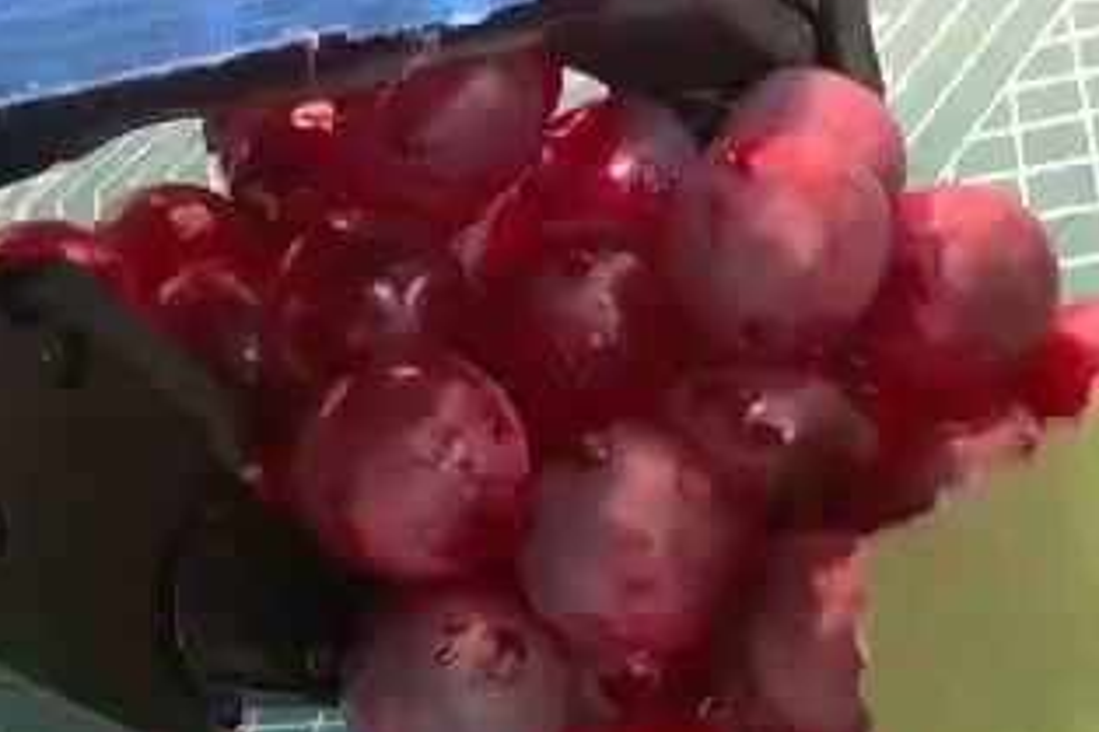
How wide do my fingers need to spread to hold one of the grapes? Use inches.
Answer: 0.7 inches.
